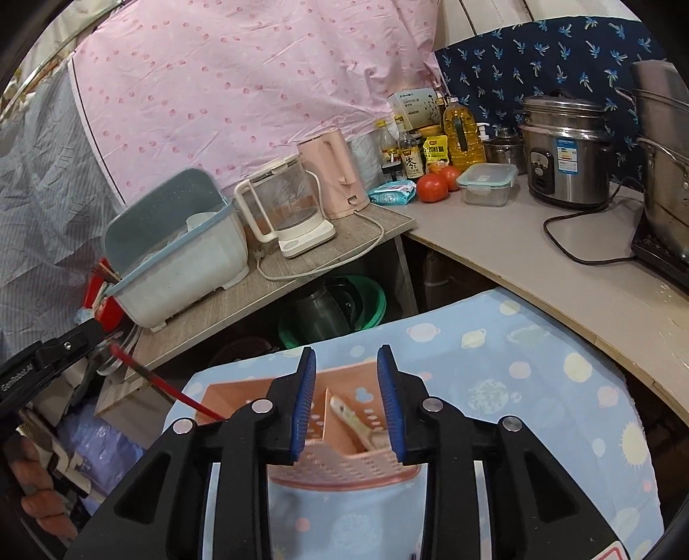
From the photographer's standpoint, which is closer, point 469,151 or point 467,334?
point 467,334

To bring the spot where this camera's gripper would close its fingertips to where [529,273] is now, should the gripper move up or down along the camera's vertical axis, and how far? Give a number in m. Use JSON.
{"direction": "up", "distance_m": 0.063}

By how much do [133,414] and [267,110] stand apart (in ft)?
3.43

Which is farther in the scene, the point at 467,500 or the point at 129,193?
the point at 129,193

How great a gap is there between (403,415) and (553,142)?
2.061 ft

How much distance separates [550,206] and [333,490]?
0.71 meters

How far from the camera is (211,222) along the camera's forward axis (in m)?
0.52

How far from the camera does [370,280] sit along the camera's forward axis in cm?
84.7

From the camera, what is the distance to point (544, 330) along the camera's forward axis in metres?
0.31

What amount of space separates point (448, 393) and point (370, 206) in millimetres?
576

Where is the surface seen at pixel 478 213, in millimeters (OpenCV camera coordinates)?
(315, -181, 565)

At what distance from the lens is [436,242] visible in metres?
0.53

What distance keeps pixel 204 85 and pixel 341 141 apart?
0.49 metres

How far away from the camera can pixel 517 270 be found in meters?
0.38

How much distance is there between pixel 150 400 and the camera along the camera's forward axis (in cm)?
57.5

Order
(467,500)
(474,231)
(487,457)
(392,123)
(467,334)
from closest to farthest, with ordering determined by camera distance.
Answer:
(467,500) → (487,457) → (467,334) → (474,231) → (392,123)

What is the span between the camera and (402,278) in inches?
28.34

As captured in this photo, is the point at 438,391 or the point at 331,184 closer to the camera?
the point at 438,391

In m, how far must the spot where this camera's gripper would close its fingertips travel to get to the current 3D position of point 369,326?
0.57

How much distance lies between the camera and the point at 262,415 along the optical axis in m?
0.07

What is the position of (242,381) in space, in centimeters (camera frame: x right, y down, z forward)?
(-10.0, 8.9, 23.3)

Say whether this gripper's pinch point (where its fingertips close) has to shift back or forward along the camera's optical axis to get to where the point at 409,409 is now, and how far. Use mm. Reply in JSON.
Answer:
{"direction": "back", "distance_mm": 51}

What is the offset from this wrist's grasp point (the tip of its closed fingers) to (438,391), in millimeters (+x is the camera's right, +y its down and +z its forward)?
(115, 92, 178)

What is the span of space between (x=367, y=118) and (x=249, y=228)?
1.939 ft

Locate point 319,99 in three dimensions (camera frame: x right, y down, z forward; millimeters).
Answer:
(-88, -626, 714)

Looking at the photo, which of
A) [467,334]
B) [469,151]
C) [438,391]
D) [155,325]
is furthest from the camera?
[469,151]

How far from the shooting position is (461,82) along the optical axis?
29.54 inches
